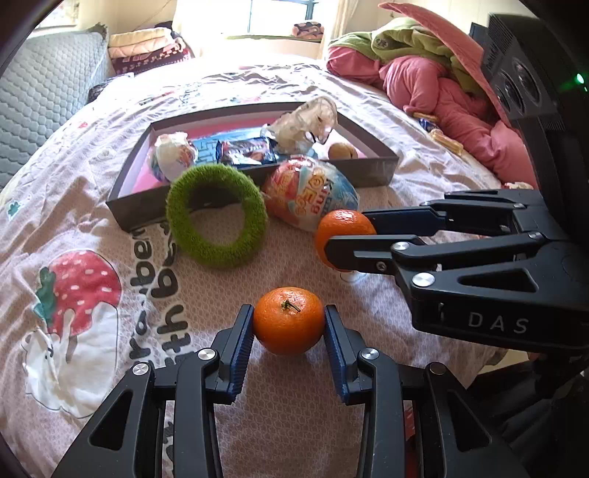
The distance between the camera and the surface at (153, 131) comes out to 0.29 m.
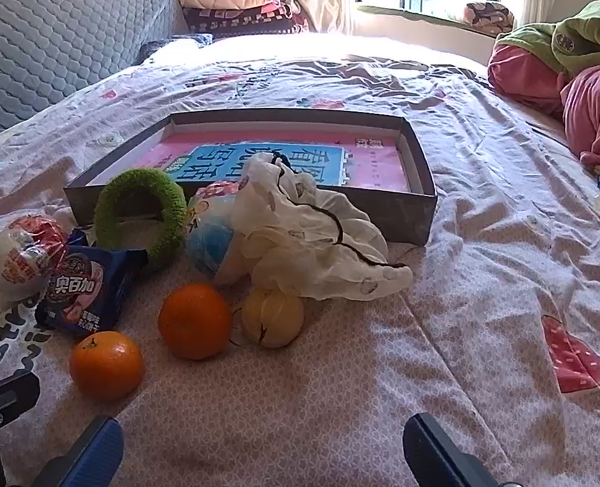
The distance between the camera and the surface at (240, 214) comes out to 0.18 m.
